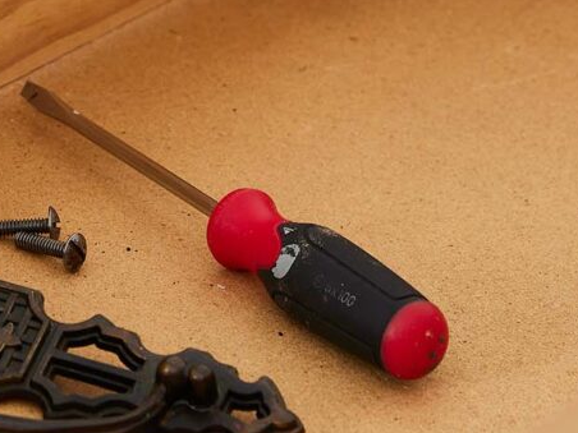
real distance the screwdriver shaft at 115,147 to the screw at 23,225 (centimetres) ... 4.2
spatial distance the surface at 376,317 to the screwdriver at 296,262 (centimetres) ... 2.8
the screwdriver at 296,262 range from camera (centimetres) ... 74.3
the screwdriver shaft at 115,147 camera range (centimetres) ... 80.7
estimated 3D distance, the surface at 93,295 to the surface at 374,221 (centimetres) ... 8.0
